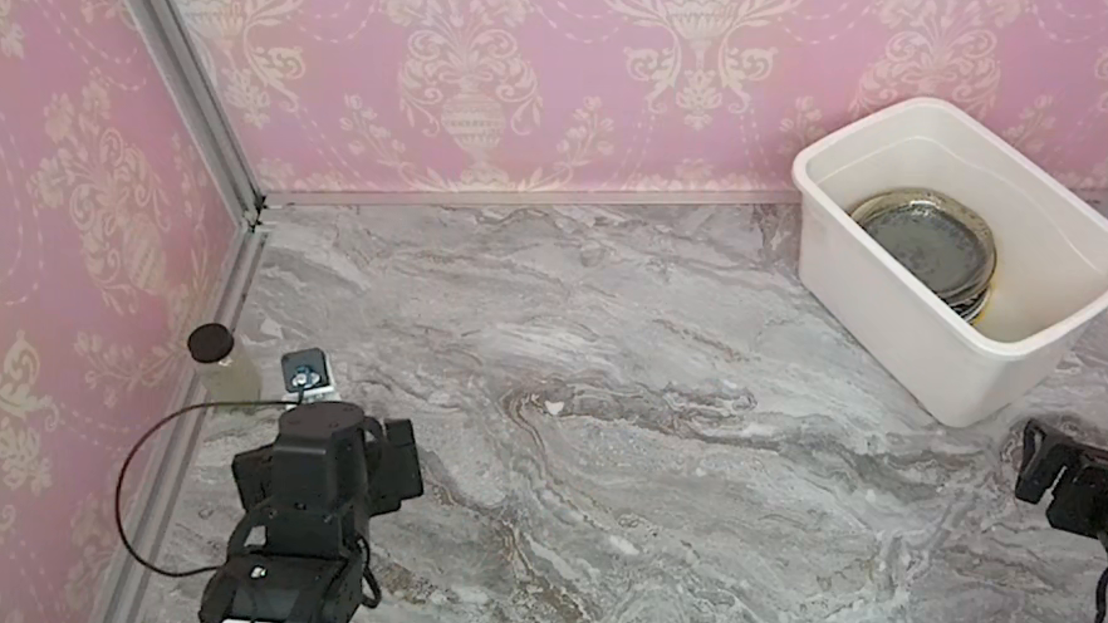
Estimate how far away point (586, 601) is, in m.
0.897
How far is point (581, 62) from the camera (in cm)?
110.6
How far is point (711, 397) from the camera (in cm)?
104.5
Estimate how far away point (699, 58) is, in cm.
110.3
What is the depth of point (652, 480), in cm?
98.1
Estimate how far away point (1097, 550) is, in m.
0.932
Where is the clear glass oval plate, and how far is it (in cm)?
(952, 250), 111.5 cm
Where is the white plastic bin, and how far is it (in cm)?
(1057, 255), 101.1 cm
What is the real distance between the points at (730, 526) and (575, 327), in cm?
30.3
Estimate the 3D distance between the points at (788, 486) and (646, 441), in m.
0.158
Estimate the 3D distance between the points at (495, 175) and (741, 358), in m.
0.429
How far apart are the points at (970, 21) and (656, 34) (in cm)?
35.9
